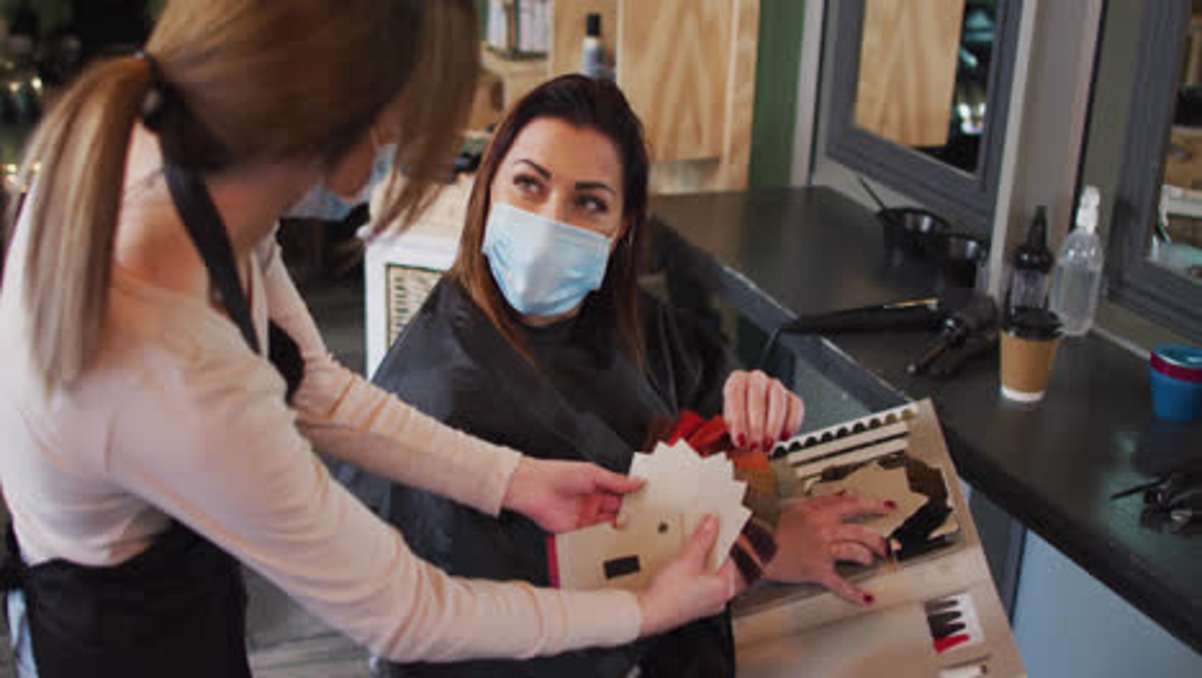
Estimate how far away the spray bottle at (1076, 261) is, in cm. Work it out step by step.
Endpoints: (1088, 185), (1069, 337)
Real size ≈ 24.6 cm
Size in the image = √((1088 − 1069)² + (337 − 185)²) = 153 px
Focal length ≈ 1170 px
Distance = focal length × real size ÷ size in the image = 1170 × 24.6 ÷ 153 = 188.1 cm
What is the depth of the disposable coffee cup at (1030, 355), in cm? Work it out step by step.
Endpoints: (1038, 308), (1012, 401)
Real size ≈ 13.7 cm
Size in the image = √((1038 − 1012)² + (401 − 308)²) = 97 px
Distance = focal length × real size ÷ size in the image = 1170 × 13.7 ÷ 97 = 165.2 cm
